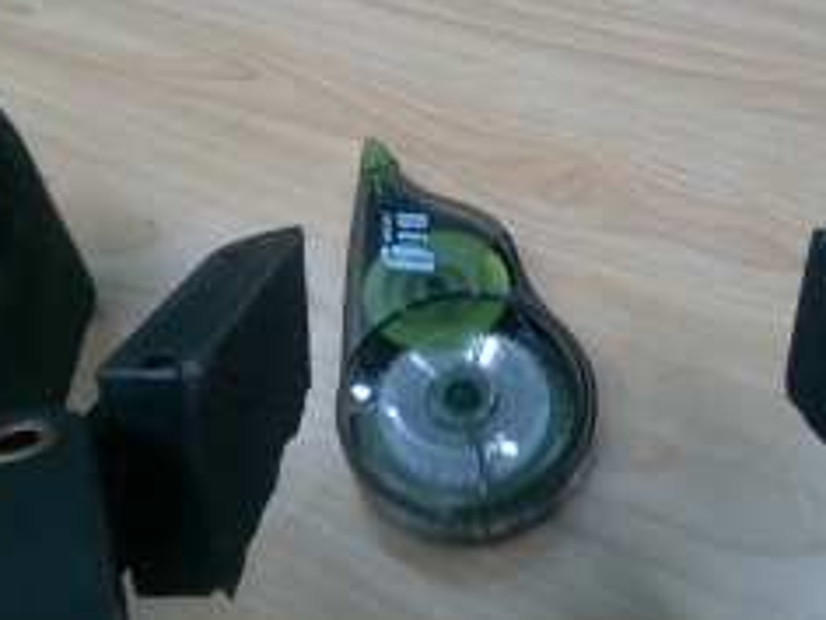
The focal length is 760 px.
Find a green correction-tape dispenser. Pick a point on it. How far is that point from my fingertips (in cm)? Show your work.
Where the fingertips would meet: at (535, 292), depth ≈ 11.2 cm
Green correction-tape dispenser: at (467, 380), depth ≈ 14.5 cm
Ahead = object depth - fingertip depth = 14.5 - 11.2 = 3.3 cm
Right of the fingertips ≈ -1.0 cm
Down from the fingertips ≈ 1.9 cm
Distance = sqrt(ahead^2 + right^2 + down^2) = sqrt(3.3^2 + (-1.0)^2 + 1.9^2) = 3.9 cm
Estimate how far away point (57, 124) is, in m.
0.22
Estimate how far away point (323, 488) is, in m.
0.15
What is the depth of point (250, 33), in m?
0.25
